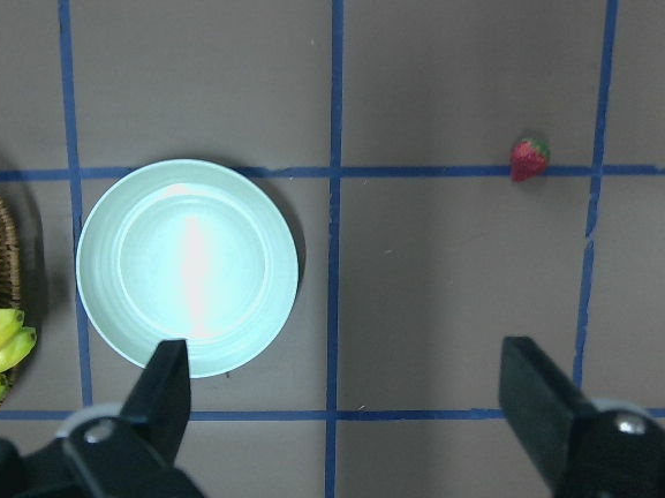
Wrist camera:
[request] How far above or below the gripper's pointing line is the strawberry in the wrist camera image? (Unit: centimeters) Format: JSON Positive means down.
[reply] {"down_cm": -3.0}
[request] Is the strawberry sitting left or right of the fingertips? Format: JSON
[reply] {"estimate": "right"}
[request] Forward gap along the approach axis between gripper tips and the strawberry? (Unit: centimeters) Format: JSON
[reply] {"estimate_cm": 31.7}
